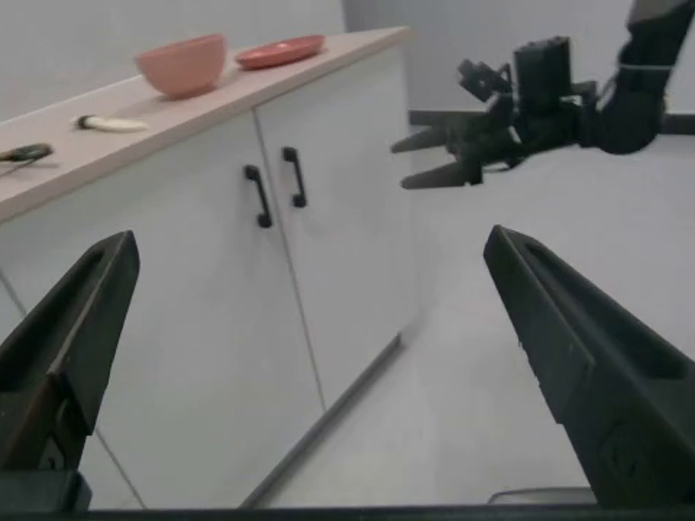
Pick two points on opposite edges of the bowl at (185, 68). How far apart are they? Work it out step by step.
Actual span ≈ 12.7 cm
Opposite edges: (147, 78), (225, 59)
Apparent span = sqrt((225 - 147)^2 + (78 - 59)^2) = 80 px
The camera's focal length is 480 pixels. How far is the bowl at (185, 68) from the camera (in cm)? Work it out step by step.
Depth = focal length * actual span / apparent span = 480 * 12.7 / 80 = 76.2 cm
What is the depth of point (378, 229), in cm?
105.0
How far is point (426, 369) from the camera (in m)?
1.229
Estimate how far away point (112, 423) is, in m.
0.648
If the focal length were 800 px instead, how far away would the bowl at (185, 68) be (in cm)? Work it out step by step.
Depth = focal length * actual span / apparent span = 800 * 12.7 / 80 = 127.0 cm
